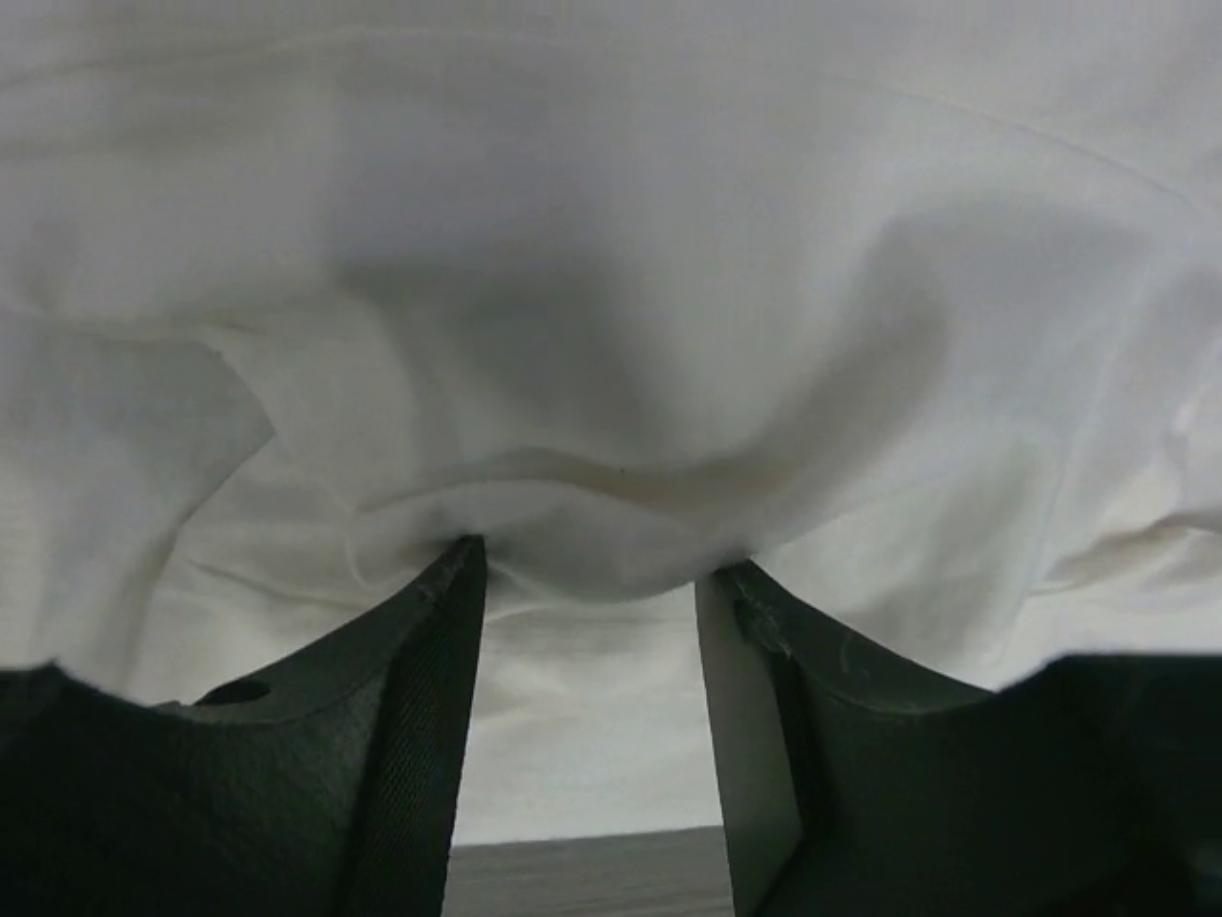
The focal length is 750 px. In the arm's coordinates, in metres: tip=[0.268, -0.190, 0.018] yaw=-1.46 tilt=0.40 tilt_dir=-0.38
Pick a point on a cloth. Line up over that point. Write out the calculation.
Cloth: pixel (638, 291)
Going straight down, the gripper lands at: (595, 554)
Offset right in the picture ≈ 0.009 m
Offset up in the picture ≈ 0.051 m
Picture right, in the arm's axes = (cos(yaw), sin(yaw)) = (cos(-1.46), sin(-1.46)) = (0.111, -0.994)
Picture up, in the arm's axes = (-sin(yaw), cos(yaw)) = (0.994, 0.111)
Move = offset right × picture right + offset up × picture up = 0.009 × (0.111, -0.994) + 0.051 × (0.994, 0.111) = (0.052, -0.003) m
New position = tip + move = (0.268, -0.190) + (0.052, -0.003) = (0.320, -0.193) m
Distance to move = √(0.052² + (-0.003)²) = 0.052 m
Lined up to begin with (within 0.02 m)? 0.052 ≥ 0.02, so no
